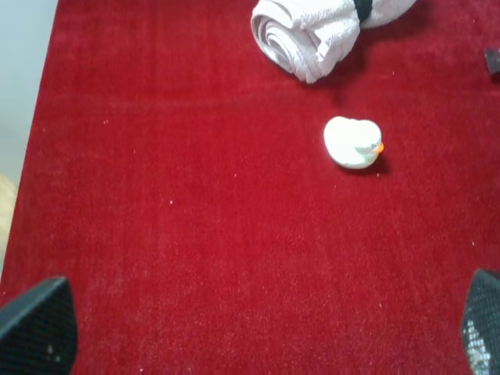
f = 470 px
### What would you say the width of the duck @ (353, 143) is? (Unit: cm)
4.8 cm.

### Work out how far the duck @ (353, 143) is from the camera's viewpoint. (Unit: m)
0.396 m.

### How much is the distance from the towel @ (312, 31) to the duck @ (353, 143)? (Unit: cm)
10.5 cm.

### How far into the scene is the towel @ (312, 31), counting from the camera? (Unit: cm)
41.4 cm.

